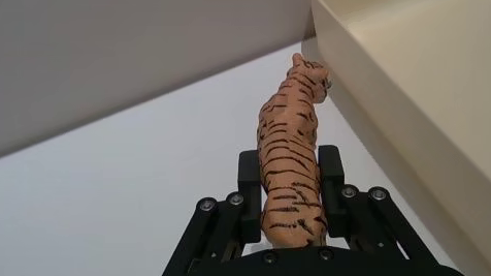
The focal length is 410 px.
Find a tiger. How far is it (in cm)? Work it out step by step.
Position in the image: (291, 153)
Endpoints: (256, 149), (314, 150)
Apparent size = √((314 - 256)² + (150 - 149)²) = 58 px
Physical size ≈ 2.4 cm
Distance = focal length × physical size / apparent size = 410 × 2.4 / 58 = 17.0 cm
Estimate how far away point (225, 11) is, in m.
0.33
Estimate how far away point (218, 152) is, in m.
0.30
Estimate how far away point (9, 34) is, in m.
0.27
